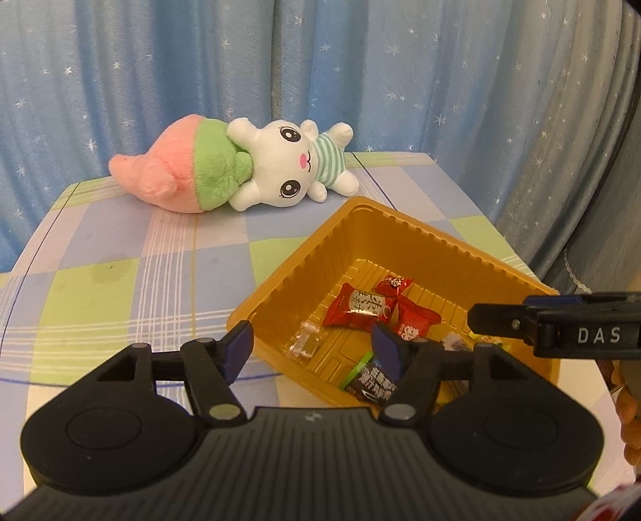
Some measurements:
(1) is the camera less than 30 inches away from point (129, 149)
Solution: Yep
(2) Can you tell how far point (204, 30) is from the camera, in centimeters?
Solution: Approx. 43.9 centimeters
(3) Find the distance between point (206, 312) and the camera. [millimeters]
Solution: Approx. 296 millimeters
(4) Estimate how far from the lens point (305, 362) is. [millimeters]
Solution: Approx. 261 millimeters
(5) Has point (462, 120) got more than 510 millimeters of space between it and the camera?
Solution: Yep
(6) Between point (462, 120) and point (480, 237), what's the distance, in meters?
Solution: Approx. 0.452 meters
